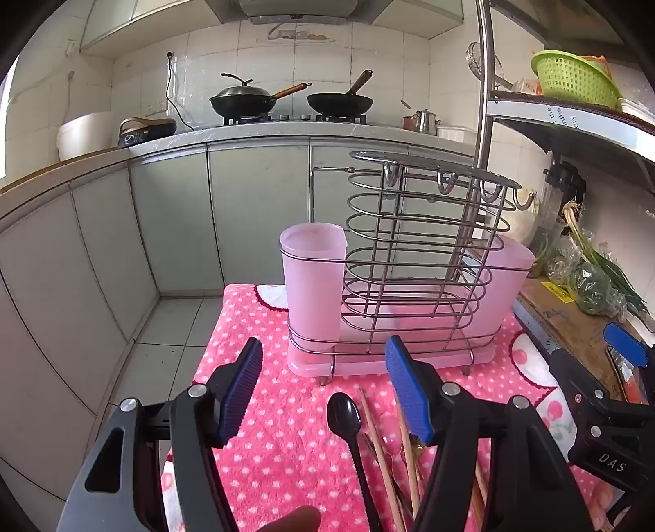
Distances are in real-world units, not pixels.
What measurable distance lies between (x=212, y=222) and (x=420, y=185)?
89.0cm

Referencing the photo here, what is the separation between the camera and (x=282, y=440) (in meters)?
0.212

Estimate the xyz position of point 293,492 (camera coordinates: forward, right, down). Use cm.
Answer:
(16.7, -2.9, 19.6)

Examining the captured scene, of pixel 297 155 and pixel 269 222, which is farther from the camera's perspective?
pixel 269 222

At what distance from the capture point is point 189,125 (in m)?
1.131

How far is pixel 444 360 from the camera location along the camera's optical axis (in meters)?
0.266

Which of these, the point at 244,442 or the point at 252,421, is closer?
the point at 244,442

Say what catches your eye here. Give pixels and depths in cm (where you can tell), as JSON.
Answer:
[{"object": "pink polka-dot towel", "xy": [269, 409], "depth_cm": 24.3}, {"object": "wire utensil rack", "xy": [414, 262]}, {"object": "black spoon", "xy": [346, 417], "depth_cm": 22.9}]

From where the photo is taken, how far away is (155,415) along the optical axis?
2.43 inches

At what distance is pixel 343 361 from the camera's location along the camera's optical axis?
0.874 feet

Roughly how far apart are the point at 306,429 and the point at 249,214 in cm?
89.4

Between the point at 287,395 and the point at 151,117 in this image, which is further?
the point at 151,117

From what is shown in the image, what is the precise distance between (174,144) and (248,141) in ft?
0.996

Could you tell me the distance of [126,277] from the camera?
812 millimetres

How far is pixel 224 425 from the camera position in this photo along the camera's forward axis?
0.206 ft

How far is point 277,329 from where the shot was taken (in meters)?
0.347

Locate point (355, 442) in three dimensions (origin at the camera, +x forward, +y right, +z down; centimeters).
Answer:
(20.6, 3.0, 16.1)

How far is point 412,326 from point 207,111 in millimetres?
1550
